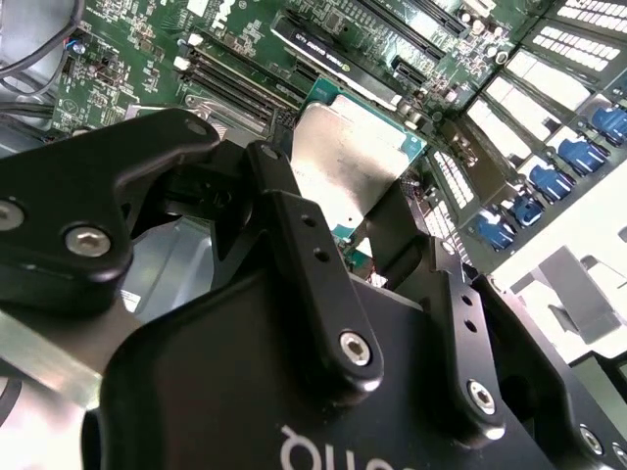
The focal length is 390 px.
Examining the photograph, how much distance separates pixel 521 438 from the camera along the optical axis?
0.080 m

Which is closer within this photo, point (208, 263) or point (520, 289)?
point (208, 263)

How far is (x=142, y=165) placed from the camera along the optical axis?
0.084m

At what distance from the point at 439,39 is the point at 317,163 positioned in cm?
19.6

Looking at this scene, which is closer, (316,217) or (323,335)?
(323,335)

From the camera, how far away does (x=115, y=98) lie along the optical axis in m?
0.314

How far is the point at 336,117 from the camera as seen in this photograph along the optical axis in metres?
0.138

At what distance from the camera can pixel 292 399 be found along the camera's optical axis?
2.48 inches

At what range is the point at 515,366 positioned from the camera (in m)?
0.107

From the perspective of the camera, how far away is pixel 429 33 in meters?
0.277

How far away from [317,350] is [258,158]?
0.063m

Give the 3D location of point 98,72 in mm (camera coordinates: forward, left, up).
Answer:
(301, 167, 126)

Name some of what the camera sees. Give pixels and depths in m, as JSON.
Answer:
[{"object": "chip", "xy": [355, 161], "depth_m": 0.148}]

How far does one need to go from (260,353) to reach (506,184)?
209 mm

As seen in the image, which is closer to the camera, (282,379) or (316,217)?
(282,379)

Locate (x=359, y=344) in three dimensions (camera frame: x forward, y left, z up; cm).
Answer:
(6.9, -0.8, -2.0)

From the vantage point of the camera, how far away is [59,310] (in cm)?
6.2

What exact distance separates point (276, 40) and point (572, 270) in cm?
31.3
